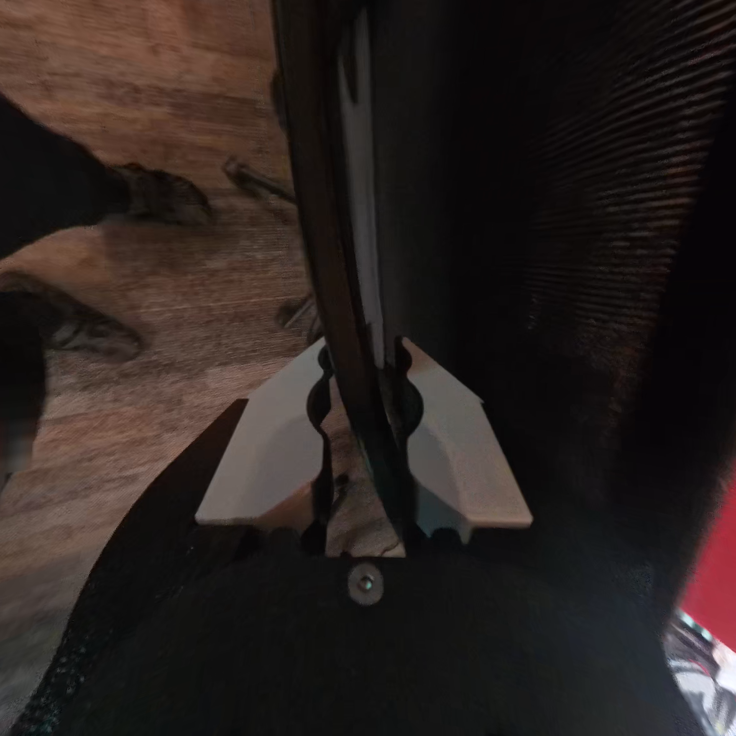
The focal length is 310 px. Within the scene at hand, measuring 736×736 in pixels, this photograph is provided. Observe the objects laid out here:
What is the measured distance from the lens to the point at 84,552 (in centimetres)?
91.9

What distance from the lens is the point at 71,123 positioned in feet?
2.203

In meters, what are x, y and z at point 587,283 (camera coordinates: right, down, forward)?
(0.071, -0.027, 0.100)

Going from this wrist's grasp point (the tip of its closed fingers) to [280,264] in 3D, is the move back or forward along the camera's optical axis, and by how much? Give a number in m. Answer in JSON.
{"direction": "forward", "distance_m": 0.775}

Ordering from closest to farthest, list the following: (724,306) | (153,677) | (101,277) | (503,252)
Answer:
(153,677)
(724,306)
(503,252)
(101,277)

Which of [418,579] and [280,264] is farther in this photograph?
[280,264]

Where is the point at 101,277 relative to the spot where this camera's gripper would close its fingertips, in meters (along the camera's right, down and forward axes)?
(-0.660, -0.210, 0.612)

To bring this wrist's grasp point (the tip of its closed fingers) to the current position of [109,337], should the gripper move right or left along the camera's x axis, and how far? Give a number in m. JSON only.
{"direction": "left", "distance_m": 0.648}

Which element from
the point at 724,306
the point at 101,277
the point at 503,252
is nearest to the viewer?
the point at 724,306

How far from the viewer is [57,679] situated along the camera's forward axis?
0.043 metres

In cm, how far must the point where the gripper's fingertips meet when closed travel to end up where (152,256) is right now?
89.1

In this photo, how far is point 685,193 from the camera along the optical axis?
0.075 meters

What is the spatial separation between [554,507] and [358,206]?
0.532 ft

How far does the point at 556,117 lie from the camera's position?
100mm

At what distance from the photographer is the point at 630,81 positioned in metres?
0.082

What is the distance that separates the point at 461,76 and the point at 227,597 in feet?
0.608

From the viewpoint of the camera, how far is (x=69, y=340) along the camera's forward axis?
0.720m

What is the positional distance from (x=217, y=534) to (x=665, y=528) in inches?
4.67

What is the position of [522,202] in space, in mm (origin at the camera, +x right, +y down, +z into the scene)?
(58, -62, 116)

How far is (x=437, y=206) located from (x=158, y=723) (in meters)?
0.182

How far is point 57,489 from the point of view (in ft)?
2.779

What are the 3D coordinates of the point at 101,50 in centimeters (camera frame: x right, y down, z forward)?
(-56.9, -67.7, 65.8)

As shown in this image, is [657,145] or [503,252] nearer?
[657,145]

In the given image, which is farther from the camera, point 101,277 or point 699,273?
point 101,277

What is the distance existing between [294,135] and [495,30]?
96 mm

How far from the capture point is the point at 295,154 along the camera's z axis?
0.264 feet

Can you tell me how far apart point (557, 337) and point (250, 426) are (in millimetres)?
108
